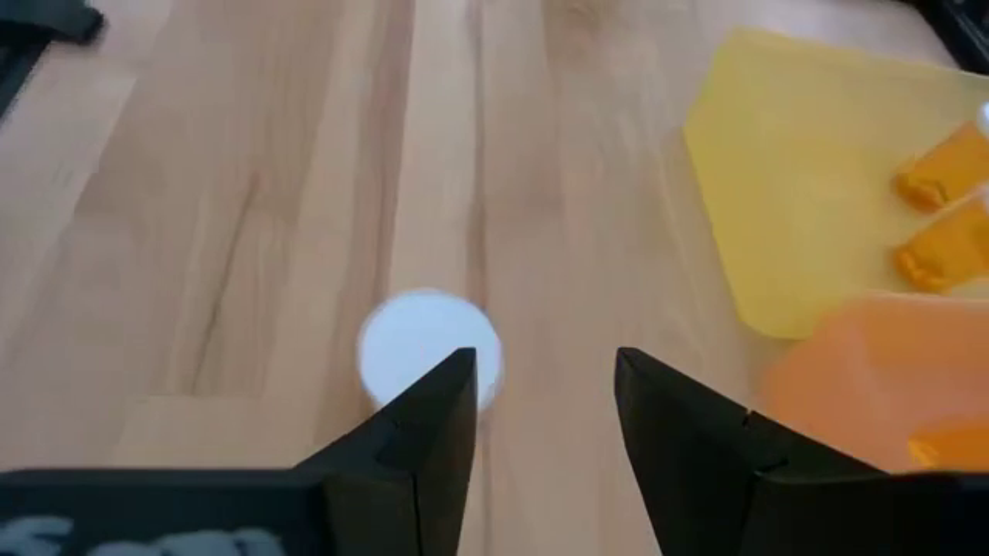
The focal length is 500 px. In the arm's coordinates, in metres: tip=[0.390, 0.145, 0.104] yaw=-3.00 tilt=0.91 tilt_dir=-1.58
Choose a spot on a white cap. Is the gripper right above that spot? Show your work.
White cap: pixel (427, 323)
Where the gripper would land: (469, 465)
Offset right in the image ≈ -0.025 m
Offset up in the image ≈ 0.032 m
Image right, in the arm's axes = (cos(yaw), sin(yaw)) = (cos(-3.00), sin(-3.00)) = (-0.990, -0.141)
Image up, in the arm's axes = (-sin(yaw), cos(yaw)) = (0.141, -0.990)
Move = offset right × image right + offset up × image up = -0.025 × (-0.990, -0.141) + 0.032 × (0.141, -0.990) = (0.029, -0.028) m
New position = tip + move = (0.390, 0.145) + (0.029, -0.028) = (0.419, 0.117) m
Length of the move = √(0.029² + (-0.028)²) = 0.040 m
Lined up (within 0.02 m)? 0.040 ≥ 0.02, so no
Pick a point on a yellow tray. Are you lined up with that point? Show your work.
Yellow tray: pixel (815, 113)
Where the gripper would land: (469, 465)
Offset right in the image ≈ 0.240 m
Offset up in the image ≈ 0.245 m
Image right, in the arm's axes = (cos(yaw), sin(yaw)) = (cos(-3.00), sin(-3.00)) = (-0.990, -0.141)
Image up, in the arm's axes = (-sin(yaw), cos(yaw)) = (0.141, -0.990)
Move = offset right × image right + offset up × image up = 0.240 × (-0.990, -0.141) + 0.245 × (0.141, -0.990) = (-0.203, -0.276) m
New position = tip + move = (0.390, 0.145) + (-0.203, -0.276) = (0.187, -0.131) m
Length of the move = √((-0.203)² + (-0.276)²) = 0.343 m
Lined up (within 0.02 m)? 0.343 ≥ 0.02, so no
